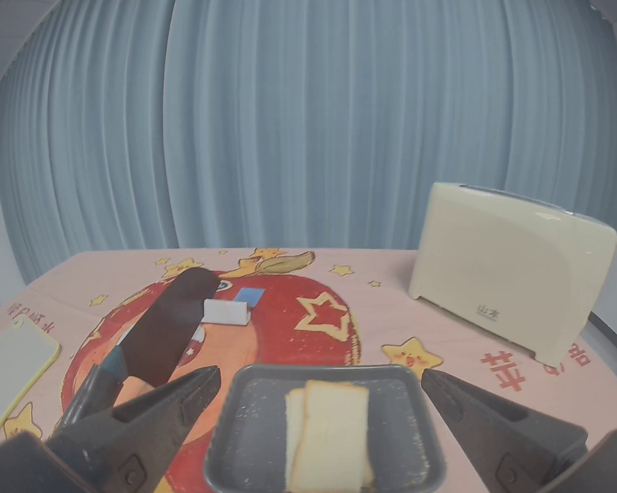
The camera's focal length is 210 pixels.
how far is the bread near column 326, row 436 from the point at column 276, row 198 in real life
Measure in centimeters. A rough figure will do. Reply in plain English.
Just about 91cm.
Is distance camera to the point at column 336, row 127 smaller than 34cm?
no
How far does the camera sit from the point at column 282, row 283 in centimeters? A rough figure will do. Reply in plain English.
33cm, roughly.
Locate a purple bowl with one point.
I can't find the purple bowl in this picture.
